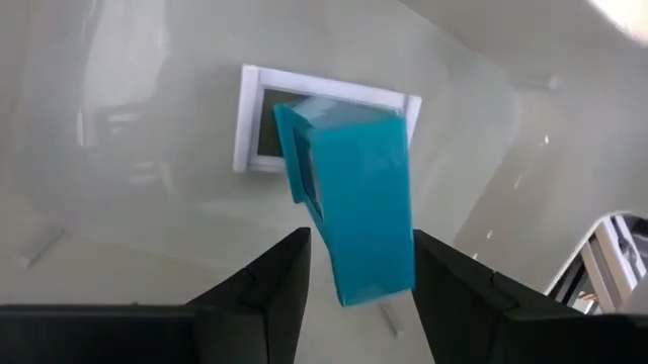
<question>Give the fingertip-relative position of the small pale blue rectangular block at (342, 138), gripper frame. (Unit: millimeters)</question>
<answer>left by 7 mm, up by 42 mm, back by 33 mm</answer>
